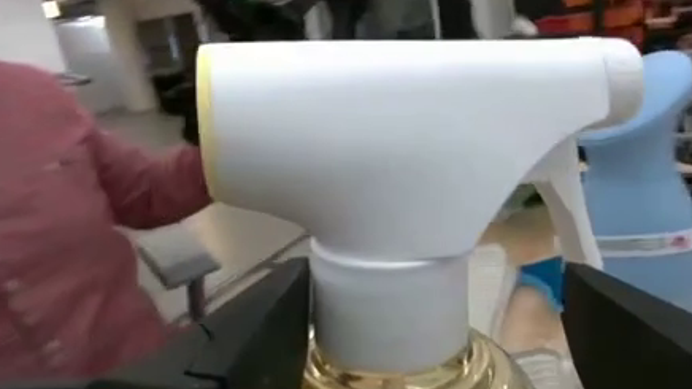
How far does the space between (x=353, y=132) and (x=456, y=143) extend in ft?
0.055

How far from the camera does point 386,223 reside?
3.42 inches

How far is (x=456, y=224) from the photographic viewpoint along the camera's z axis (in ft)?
0.281

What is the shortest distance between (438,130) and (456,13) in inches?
26.78

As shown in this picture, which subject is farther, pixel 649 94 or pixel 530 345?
pixel 530 345

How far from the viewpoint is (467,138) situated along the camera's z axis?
82mm

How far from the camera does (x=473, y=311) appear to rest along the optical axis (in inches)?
18.41

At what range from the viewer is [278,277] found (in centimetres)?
9.5

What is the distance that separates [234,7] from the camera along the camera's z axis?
0.653m

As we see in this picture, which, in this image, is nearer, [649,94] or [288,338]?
[288,338]

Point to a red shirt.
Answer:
[24,177]

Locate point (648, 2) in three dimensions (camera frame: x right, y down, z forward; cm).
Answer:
(130.1, -82.7, 208.1)

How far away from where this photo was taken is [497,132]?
0.082m

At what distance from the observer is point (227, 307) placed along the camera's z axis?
8.1cm

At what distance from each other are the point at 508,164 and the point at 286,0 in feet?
2.375

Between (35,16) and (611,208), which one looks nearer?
(611,208)

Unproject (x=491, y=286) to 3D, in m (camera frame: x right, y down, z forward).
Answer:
(0.144, 0.091, 0.497)

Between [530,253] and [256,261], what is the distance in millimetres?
2438
